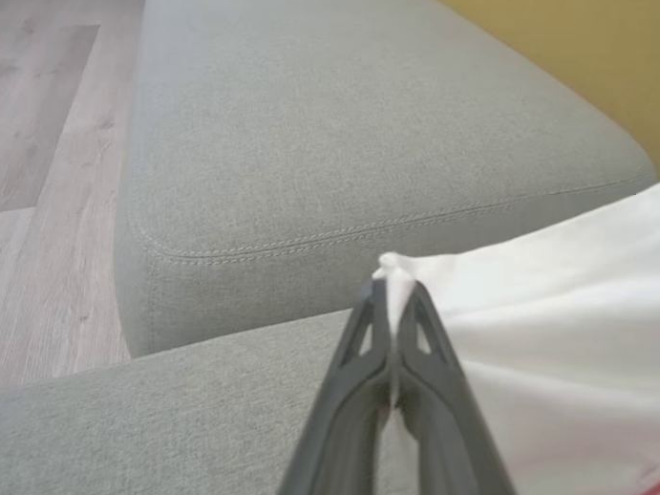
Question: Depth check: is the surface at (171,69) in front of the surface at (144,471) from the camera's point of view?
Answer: No

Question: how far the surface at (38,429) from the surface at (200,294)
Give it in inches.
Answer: In the real scene, the surface at (38,429) and the surface at (200,294) are separated by 6.1 inches, point to point.

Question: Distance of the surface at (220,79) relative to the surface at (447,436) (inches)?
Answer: The straight-line distance between the surface at (447,436) and the surface at (220,79) is 21.5 inches.

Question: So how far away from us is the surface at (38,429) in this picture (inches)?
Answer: From where the picture was taken, the surface at (38,429) is about 9.3 inches away.

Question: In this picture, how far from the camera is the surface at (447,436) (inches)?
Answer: The surface at (447,436) sits 2.6 inches from the camera.

